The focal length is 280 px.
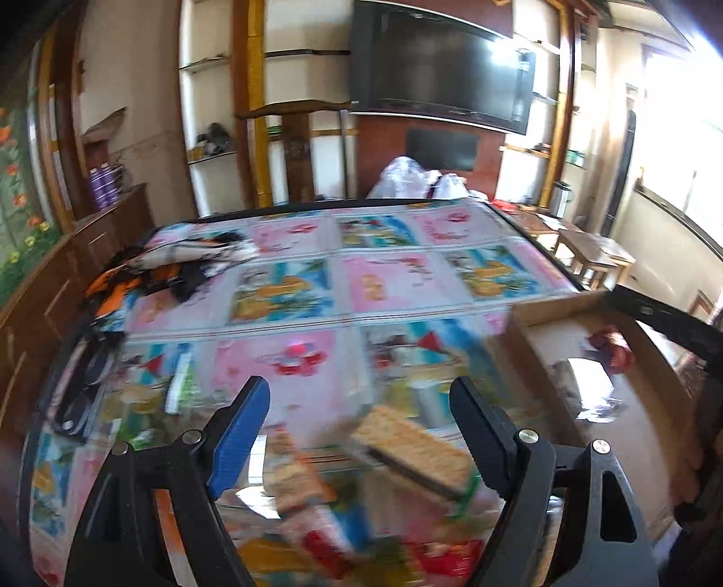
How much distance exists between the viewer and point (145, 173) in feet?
3.669

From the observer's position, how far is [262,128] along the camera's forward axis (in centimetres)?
113.0

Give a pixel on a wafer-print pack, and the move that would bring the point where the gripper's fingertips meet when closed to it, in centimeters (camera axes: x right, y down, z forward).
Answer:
[411,451], offset (3.6, 6.7, 4.0)

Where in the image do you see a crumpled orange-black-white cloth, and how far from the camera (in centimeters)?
[162,261], 32.5 centimeters

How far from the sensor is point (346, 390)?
0.232m

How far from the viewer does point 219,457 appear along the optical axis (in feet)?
0.210

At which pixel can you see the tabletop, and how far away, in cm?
[316,288], 34.2 cm

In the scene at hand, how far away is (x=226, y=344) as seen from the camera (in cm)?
26.8

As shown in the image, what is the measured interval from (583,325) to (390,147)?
4.848ft

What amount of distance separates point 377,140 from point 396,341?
1.461m

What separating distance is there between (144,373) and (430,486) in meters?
0.295

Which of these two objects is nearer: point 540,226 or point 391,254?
point 391,254

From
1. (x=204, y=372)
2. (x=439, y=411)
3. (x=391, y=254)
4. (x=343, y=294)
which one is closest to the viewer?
(x=439, y=411)

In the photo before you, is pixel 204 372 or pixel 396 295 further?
pixel 396 295

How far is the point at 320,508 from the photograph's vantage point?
0.146 meters

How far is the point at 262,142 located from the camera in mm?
1176

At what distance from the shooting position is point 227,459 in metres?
0.068

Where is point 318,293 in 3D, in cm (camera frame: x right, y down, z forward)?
(-5.1, -1.3, 33.3)

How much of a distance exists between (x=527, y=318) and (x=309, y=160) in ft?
3.123

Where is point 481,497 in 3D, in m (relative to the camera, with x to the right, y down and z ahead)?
(0.090, 0.144, 0.155)
